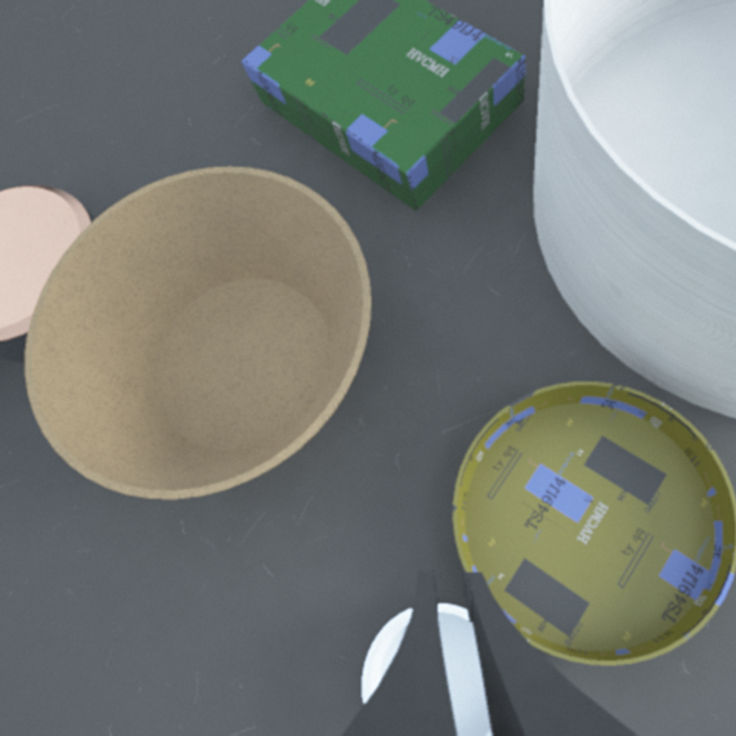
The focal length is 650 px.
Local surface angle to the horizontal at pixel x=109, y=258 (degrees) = 65°
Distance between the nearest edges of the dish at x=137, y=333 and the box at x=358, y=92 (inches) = 1.7 inches
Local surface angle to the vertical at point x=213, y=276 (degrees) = 33°
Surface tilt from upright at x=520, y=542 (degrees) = 90°
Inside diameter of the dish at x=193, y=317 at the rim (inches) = 5.5 inches
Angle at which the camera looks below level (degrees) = 67°
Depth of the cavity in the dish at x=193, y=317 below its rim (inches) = 1.9 inches
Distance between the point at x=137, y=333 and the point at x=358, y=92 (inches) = 6.2 inches
